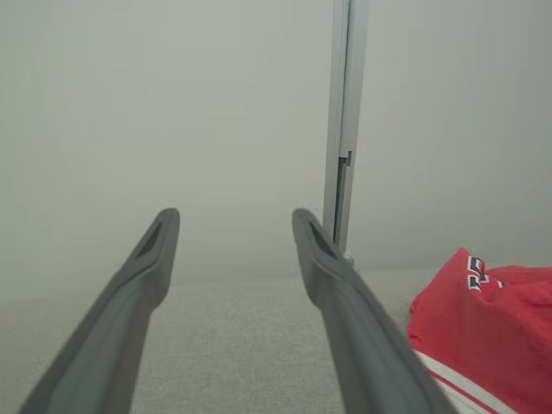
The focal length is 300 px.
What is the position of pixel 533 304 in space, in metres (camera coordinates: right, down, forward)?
(0.177, 0.067, 0.215)

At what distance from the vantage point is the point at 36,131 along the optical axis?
54.7 centimetres

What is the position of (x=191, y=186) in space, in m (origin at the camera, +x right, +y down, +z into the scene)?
(-0.187, -0.045, 0.639)

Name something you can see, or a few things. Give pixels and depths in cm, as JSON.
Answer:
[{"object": "garment", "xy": [522, 332], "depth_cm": 21.2}]

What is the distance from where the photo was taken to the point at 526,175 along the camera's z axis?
2.482ft

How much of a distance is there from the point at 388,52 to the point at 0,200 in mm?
893

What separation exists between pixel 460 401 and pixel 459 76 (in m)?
0.643

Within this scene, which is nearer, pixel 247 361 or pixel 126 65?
pixel 247 361

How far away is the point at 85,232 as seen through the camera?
0.632 m

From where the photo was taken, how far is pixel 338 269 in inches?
3.14

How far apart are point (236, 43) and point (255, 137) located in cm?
18.7

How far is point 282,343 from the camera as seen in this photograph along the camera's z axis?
0.316 meters

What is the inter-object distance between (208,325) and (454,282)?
255mm

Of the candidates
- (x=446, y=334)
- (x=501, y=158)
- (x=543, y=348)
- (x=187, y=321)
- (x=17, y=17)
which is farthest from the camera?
(x=501, y=158)

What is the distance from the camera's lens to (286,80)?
602mm

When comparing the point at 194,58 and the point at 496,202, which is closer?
the point at 194,58

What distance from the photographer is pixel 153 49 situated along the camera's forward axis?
21.27 inches

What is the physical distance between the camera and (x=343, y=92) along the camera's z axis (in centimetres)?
63.2
